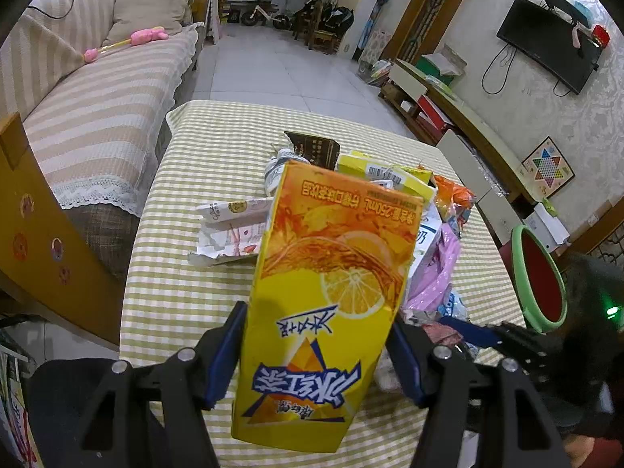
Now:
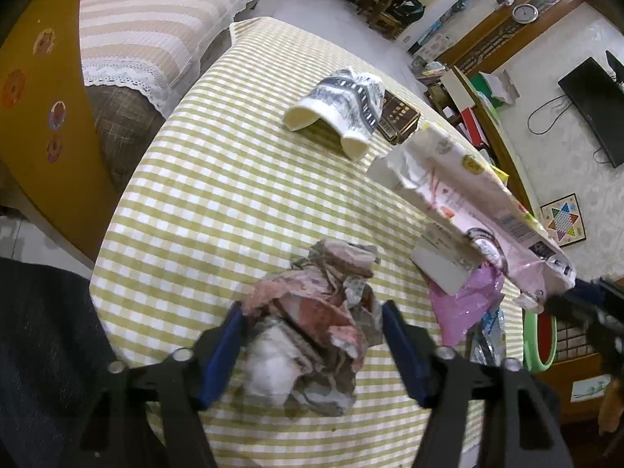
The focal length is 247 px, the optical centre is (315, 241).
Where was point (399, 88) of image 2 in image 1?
[326, 121]
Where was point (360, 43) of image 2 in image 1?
[304, 69]
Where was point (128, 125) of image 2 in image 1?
[113, 235]
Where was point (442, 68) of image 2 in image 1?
[388, 65]
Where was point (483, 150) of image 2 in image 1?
[449, 131]
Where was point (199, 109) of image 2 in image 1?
[155, 221]
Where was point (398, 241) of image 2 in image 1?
hidden
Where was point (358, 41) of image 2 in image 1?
[301, 68]
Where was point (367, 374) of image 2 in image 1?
hidden
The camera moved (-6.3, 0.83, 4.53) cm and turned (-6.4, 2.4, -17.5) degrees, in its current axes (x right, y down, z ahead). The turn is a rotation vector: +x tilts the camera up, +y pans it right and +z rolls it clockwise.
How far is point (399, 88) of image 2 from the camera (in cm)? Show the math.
Match in image 1: (326, 121)
Lens distortion: too large to triangulate
Depth: about 32.8 cm
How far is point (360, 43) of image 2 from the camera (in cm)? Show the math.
Match in image 1: (304, 69)
Lens distortion: too large to triangulate
Depth: about 157.7 cm
